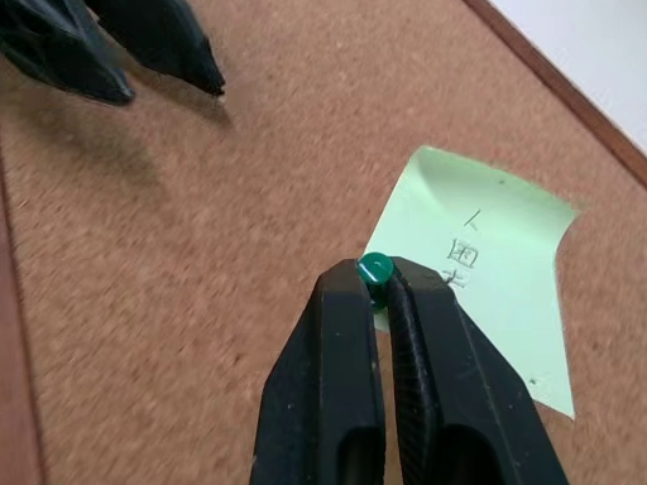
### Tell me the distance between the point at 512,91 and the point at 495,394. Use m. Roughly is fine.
~0.23 metres

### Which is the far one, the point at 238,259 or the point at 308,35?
The point at 308,35

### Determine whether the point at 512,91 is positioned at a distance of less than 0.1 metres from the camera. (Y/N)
N

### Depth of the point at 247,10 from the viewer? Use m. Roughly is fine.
~0.24 metres

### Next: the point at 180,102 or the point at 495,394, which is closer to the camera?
The point at 495,394

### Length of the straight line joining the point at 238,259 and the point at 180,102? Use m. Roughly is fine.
~0.08 metres

